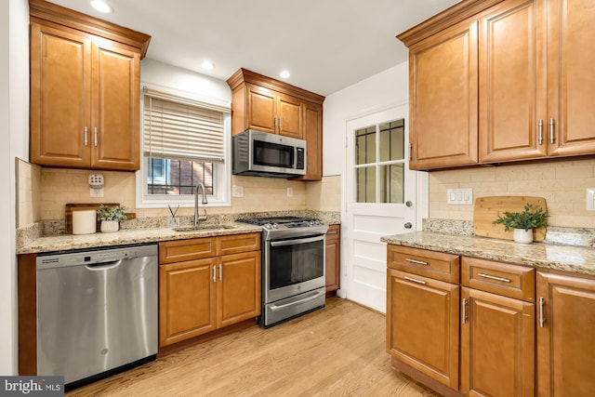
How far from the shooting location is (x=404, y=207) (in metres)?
2.64

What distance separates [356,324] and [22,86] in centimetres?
310

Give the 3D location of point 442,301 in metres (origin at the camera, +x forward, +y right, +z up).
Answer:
(1.61, 0.85, -0.61)

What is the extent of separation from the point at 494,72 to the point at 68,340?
10.3ft

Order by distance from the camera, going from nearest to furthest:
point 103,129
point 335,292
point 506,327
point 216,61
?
point 506,327, point 103,129, point 216,61, point 335,292

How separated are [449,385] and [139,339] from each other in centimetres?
203

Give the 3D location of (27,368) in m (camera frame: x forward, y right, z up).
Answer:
(1.57, -1.57, -0.99)

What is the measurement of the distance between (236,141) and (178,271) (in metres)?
1.51

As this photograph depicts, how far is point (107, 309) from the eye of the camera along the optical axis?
179 centimetres

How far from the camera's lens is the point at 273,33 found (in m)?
2.17

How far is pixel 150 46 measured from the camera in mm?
2365

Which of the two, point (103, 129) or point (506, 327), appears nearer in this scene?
point (506, 327)

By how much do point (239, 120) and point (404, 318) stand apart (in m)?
2.41

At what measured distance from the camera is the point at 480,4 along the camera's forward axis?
176cm

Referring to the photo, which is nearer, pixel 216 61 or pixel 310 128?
pixel 216 61

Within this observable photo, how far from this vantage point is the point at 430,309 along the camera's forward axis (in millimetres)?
1656

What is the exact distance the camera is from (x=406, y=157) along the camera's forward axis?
8.73 ft

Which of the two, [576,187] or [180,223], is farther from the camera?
[180,223]

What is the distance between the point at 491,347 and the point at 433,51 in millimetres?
1953

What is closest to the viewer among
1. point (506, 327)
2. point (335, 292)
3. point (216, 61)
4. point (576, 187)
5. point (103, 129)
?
point (506, 327)

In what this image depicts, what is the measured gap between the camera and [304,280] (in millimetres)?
2824

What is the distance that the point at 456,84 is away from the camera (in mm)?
1888

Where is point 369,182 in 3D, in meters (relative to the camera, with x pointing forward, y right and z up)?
(3.03, 0.80, 0.18)
